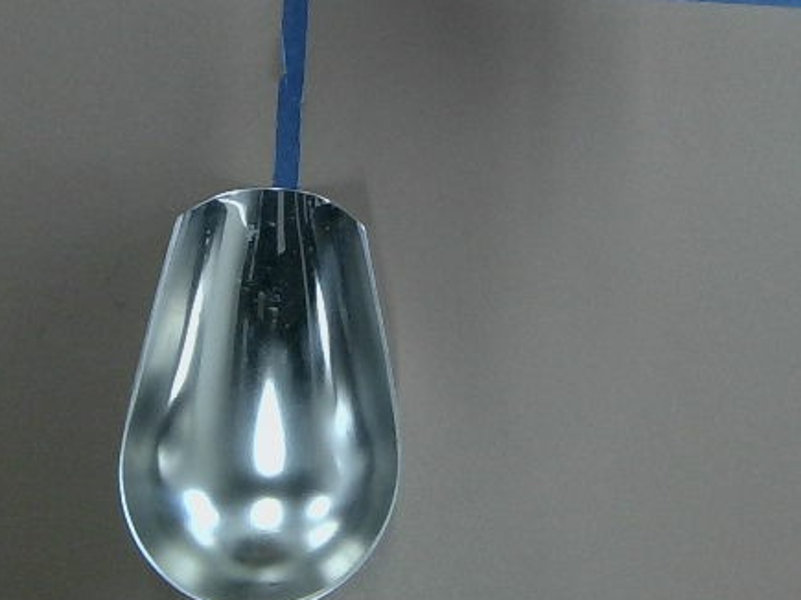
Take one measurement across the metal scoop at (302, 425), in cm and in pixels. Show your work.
True span ~ 9.7 cm
Edge pixels: (135, 390), (396, 445)
Span in pixels = sqrt((396 - 135)**2 + (445 - 390)**2) = 267 px
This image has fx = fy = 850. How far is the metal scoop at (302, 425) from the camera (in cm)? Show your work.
Distance from the camera = focal length * true span / span in pixels = 850 * 9.7 / 267 = 30.9 cm
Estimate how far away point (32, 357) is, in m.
0.330
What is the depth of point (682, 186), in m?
0.340
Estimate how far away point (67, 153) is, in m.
0.331
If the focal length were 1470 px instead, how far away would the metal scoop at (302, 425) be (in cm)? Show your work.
Distance from the camera = focal length * true span / span in pixels = 1470 * 9.7 / 267 = 53.4 cm
